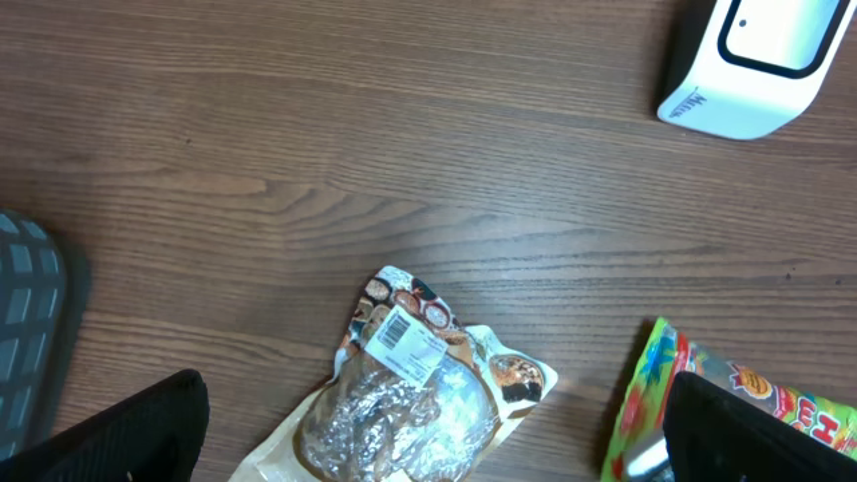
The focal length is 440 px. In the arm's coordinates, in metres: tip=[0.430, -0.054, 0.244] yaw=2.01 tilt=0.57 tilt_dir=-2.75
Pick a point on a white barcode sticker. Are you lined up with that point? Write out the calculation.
White barcode sticker: at (406, 347)
Where the gripper would land: (420, 322)
Error right in the image ≈ -0.009 m
Error up in the image ≈ -0.017 m
Image right, in the arm's axes = (cos(yaw), sin(yaw)) = (cos(2.01), sin(2.01)) = (-0.425, 0.905)
Image up, in the arm's axes = (-sin(yaw), cos(yaw)) = (-0.905, -0.425)
Move = error right × image right + error up × image up = -0.009 × (-0.425, 0.905) + (-0.017) × (-0.905, -0.425) = (0.019, -0.001) m
Target = tip + move = (0.430, -0.054) + (0.019, -0.001) = (0.449, -0.055) m
Length of the move = √(0.019² + (-0.001)²) = 0.019 m
Lined up (within 0.02 m)? 0.019 < 0.02, so yes
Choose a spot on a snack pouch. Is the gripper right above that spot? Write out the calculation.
Snack pouch: at (430, 394)
Where the gripper would land: (420, 322)
Error right in the image ≈ 0.008 m
Error up in the image ≈ -0.049 m
Image right, in the arm's axes = (cos(yaw), sin(yaw)) = (cos(2.01), sin(2.01)) = (-0.425, 0.905)
Image up, in the arm's axes = (-sin(yaw), cos(yaw)) = (-0.905, -0.425)
Move = error right × image right + error up × image up = 0.008 × (-0.425, 0.905) + (-0.049) × (-0.905, -0.425) = (0.041, 0.028) m
Target = tip + move = (0.430, -0.054) + (0.041, 0.028) = (0.471, -0.026) m
Length of the move = √(0.041² + 0.028²) = 0.050 m
Lined up (within 0.02 m)? 0.050 ≥ 0.02, so no
